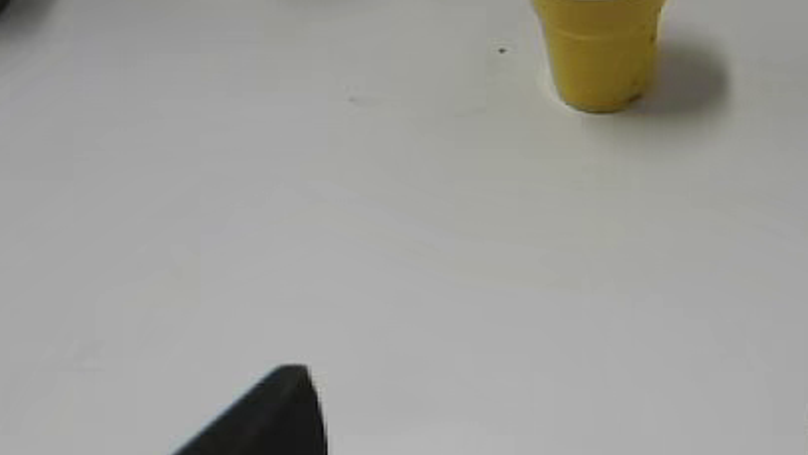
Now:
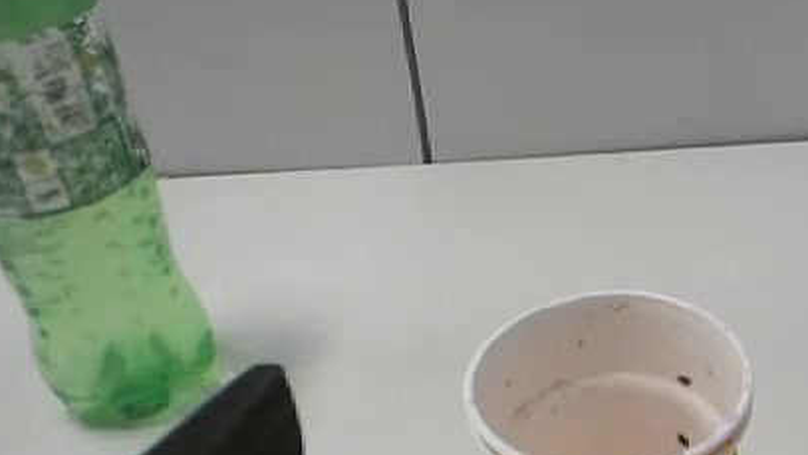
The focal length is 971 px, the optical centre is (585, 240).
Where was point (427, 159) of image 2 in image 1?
out of view
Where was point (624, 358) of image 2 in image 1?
out of view
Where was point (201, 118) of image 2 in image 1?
out of view
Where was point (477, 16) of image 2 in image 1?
out of view
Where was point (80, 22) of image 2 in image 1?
out of view
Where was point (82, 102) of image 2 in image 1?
out of view
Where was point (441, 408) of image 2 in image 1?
out of view
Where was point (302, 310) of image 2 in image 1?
out of view
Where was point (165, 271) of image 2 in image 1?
out of view
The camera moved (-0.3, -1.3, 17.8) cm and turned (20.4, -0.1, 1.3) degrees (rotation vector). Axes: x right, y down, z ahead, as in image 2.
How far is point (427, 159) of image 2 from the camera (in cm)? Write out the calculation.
Match in image 1: out of view, so can't triangulate
Depth by eye ≈ 52.6 cm
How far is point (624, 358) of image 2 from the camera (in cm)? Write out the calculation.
Match in image 1: out of view, so can't triangulate
Depth by eye ≈ 27.6 cm
